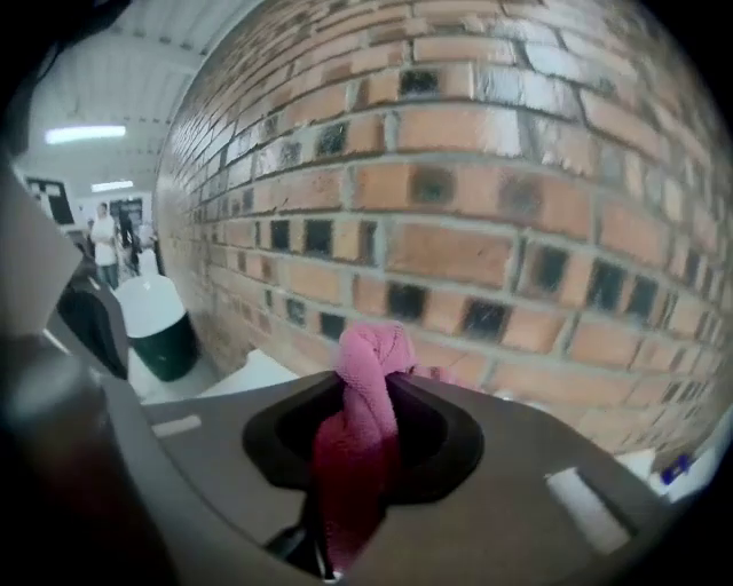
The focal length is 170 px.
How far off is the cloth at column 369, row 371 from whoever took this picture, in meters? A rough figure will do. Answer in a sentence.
In this image, the depth of the cloth at column 369, row 371 is roughly 0.09 m.

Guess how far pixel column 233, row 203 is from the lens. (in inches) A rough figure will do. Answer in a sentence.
In this image, the depth of pixel column 233, row 203 is roughly 11 in.

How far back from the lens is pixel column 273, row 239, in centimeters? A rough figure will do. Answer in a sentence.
The range from the camera to pixel column 273, row 239 is 25 cm.

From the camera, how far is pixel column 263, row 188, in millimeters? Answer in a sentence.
From the viewpoint of this photo, pixel column 263, row 188 is 229 mm away.

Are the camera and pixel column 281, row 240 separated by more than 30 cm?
no

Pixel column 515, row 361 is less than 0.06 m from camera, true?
no

